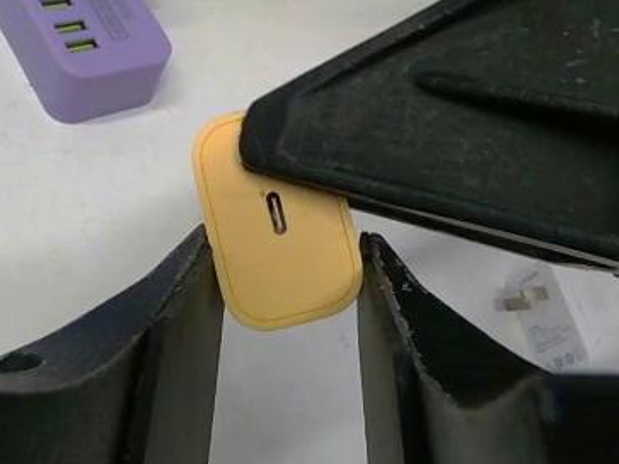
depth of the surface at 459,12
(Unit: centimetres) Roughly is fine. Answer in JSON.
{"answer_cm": 11}
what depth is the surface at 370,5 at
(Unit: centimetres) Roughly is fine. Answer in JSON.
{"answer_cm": 40}
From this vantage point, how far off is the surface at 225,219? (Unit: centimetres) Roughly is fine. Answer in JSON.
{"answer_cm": 13}
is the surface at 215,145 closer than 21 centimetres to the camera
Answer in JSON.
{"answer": true}
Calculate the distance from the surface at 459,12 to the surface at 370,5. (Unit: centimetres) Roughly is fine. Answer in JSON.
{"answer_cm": 30}
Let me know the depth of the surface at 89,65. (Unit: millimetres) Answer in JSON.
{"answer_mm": 248}
